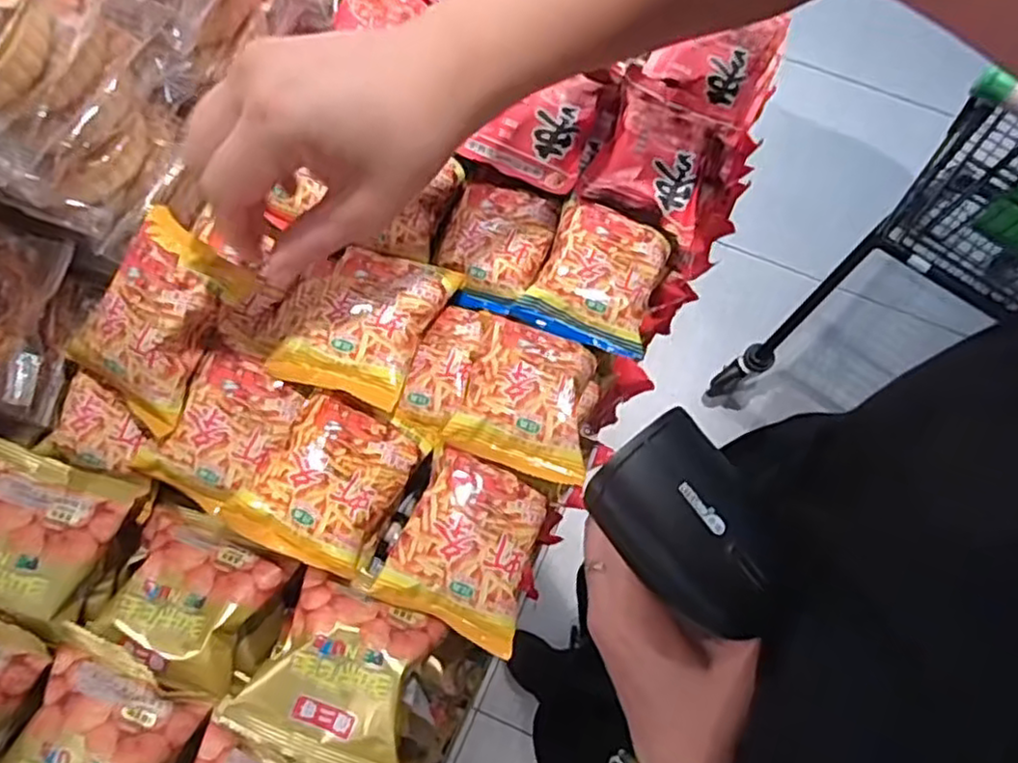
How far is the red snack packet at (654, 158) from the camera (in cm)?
42.3
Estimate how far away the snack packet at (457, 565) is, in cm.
34.6
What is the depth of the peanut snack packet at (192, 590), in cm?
35.6
